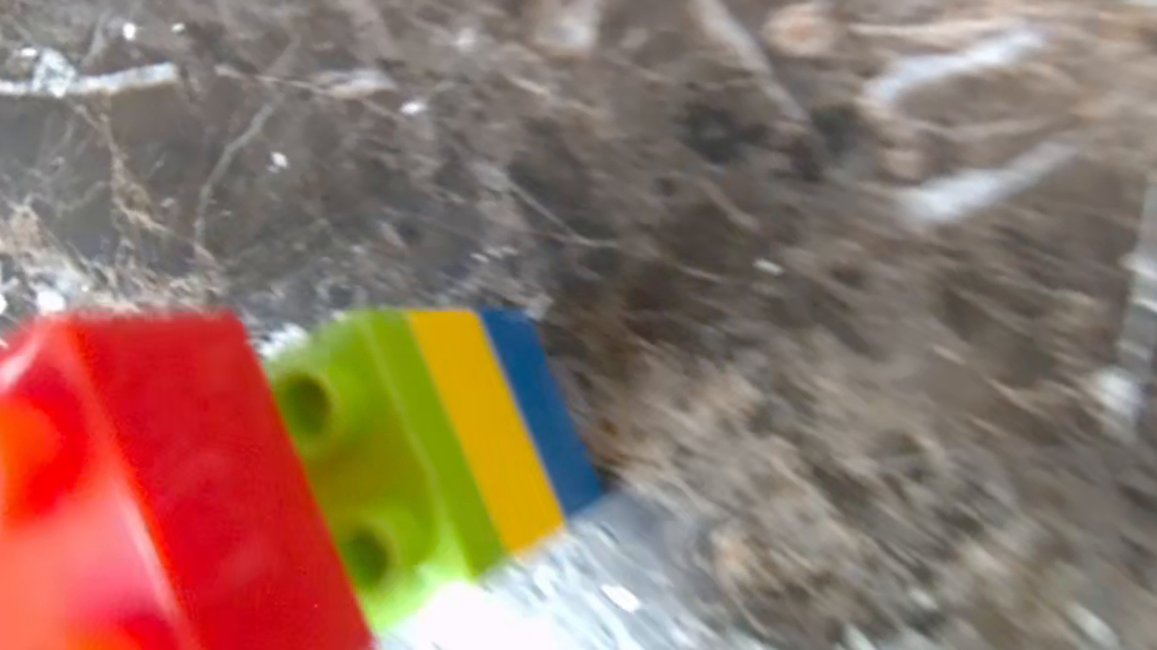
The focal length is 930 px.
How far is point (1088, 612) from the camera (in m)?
0.13
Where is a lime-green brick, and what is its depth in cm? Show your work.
Position in the image: (374, 437)
Opposite edges: (328, 327), (437, 588)
Size in pixels = √((437 − 328)² + (588 − 327)²) = 283 px
Actual size ≈ 2.9 cm
Depth = focal length × actual size ÷ size in pixels = 930 × 2.9 ÷ 283 = 9.5 cm
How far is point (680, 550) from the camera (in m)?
0.15
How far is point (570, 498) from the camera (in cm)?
13.4
